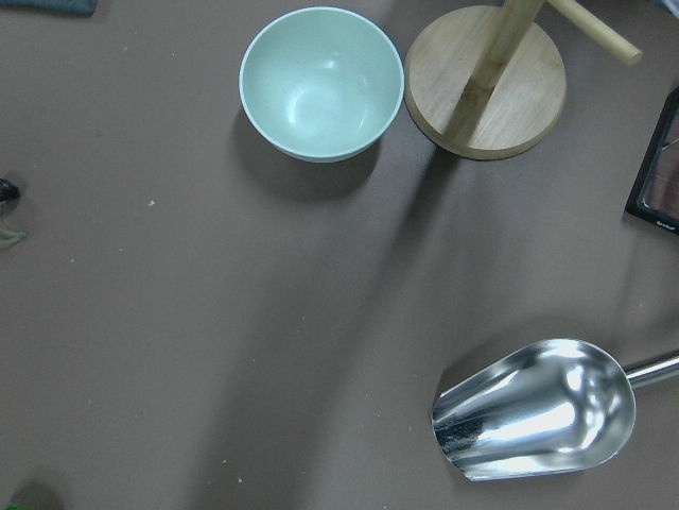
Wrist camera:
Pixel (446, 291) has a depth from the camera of 42 centimetres.
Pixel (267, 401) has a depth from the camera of 41 centimetres.
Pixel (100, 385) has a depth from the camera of 41 centimetres.
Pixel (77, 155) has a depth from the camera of 45 centimetres.
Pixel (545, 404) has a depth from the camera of 39 centimetres.
